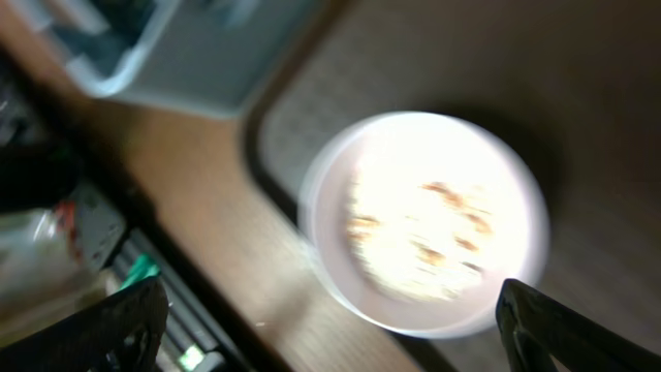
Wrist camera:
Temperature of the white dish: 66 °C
For this image, determine the depth of pixel <530, 233>. 16.9 centimetres
Distance of pixel <98, 282> from the lens? 30.3 centimetres
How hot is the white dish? The white dish is at 66 °C.
Camera-to-spot at <414, 233> range? 20.7 centimetres
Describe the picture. A blurry view from above shows a round white dish with some pale and brownish contents on a dark mat, with a grey container at the top left and dark gripper fingers at the bottom edge.
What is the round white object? It looks like a shallow white bowl or dish.
Give the depth of pixel <423, 207> relative to the camera. 20.6 centimetres
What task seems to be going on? The gripper seems to be reaching toward or handling something on the table, though the exact task isn't clear.
